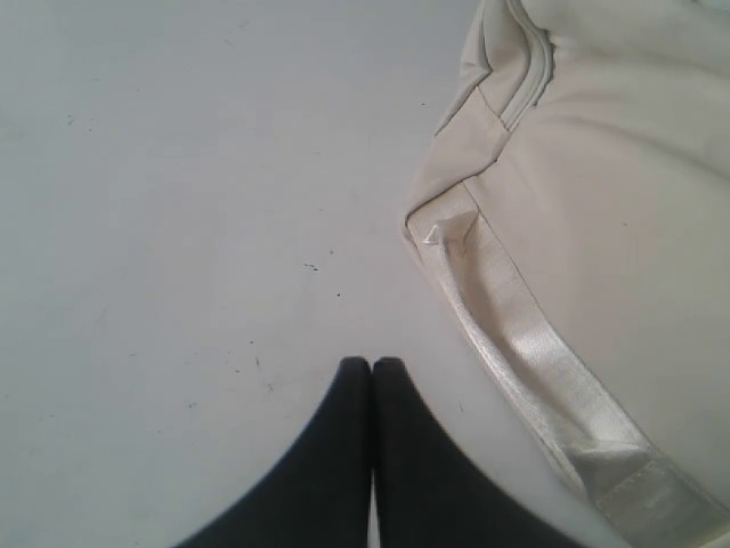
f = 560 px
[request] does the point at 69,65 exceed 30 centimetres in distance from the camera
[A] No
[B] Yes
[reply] B
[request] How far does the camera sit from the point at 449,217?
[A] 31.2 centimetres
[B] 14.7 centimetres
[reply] A
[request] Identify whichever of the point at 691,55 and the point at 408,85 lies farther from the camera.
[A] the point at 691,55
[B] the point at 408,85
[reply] B
